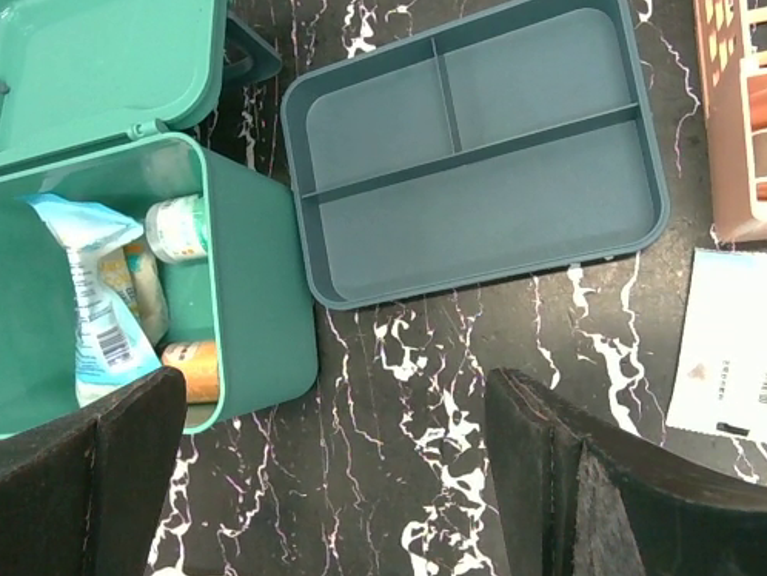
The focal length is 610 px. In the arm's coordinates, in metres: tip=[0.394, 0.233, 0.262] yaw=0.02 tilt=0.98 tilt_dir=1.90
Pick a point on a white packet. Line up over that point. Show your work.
White packet: pixel (113, 354)
Going straight down, the gripper lands at: (505, 350)
Offset right in the picture ~ -0.239 m
Offset up in the picture ~ -0.004 m
Picture right, in the arm's axes = (cos(yaw), sin(yaw)) = (cos(0.02), sin(0.02)) = (1.000, 0.020)
Picture up, in the arm's axes = (-sin(yaw), cos(yaw)) = (-0.020, 1.000)
Move = offset right * picture right + offset up * picture up = -0.239 * (1.000, 0.020) + (-0.004) * (-0.020, 1.000) = (-0.239, -0.009) m
New position = tip + move = (0.394, 0.233) + (-0.239, -0.009) = (0.155, 0.224) m
Length of the move = sqrt((-0.239)**2 + (-0.009)**2) = 0.239 m
Lined up before the move (within 0.02 m)? 0.239 >= 0.02, so no
